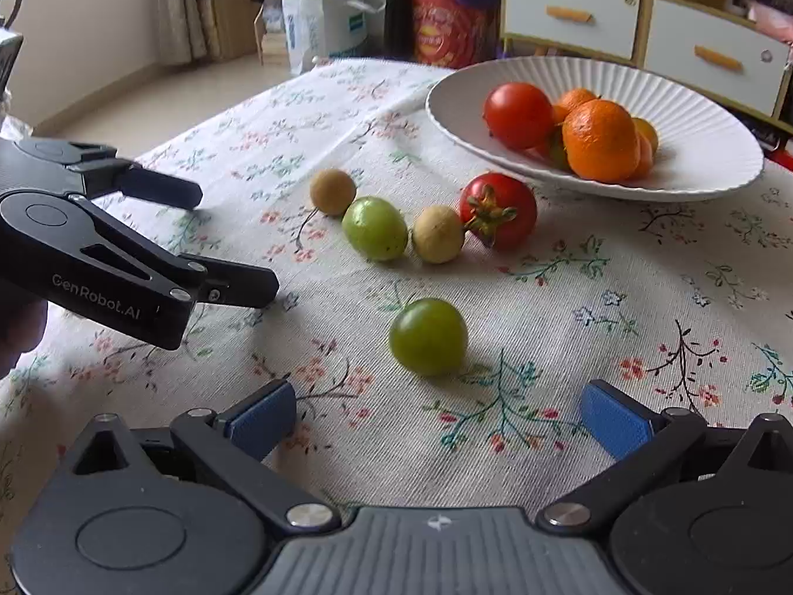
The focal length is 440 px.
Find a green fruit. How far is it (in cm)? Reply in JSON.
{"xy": [374, 227], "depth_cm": 18.8}
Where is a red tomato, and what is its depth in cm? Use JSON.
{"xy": [498, 206], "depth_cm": 18.6}
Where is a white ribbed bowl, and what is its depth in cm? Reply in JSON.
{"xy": [706, 156], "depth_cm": 22.3}
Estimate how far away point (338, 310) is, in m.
0.180
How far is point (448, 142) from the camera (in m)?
0.288
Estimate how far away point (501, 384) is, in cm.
15.1
